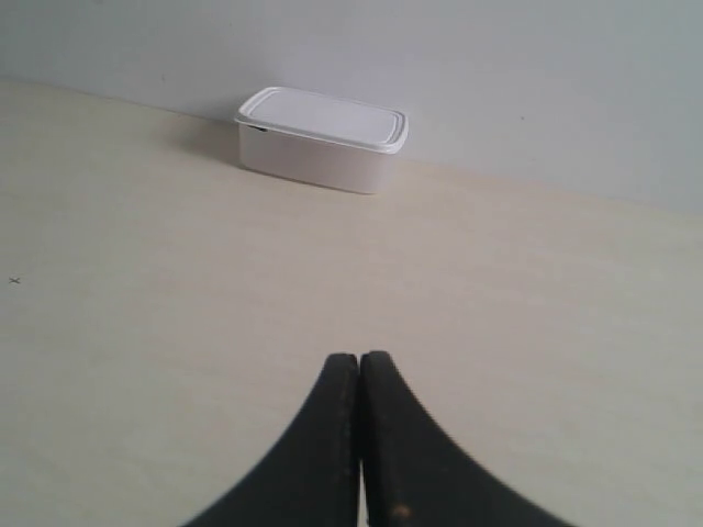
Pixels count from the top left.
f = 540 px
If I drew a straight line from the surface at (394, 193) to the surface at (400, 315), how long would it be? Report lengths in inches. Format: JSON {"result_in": 8.7}
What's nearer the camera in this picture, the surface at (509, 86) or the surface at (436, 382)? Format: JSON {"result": "surface at (436, 382)"}
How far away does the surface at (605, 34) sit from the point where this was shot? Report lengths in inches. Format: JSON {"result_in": 23.2}
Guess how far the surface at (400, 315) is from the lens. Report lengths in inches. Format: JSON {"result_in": 17.4}
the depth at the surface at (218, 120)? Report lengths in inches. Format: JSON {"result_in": 29.1}
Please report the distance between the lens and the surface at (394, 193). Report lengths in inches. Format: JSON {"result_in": 24.8}
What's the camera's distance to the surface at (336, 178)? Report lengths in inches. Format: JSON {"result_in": 23.9}
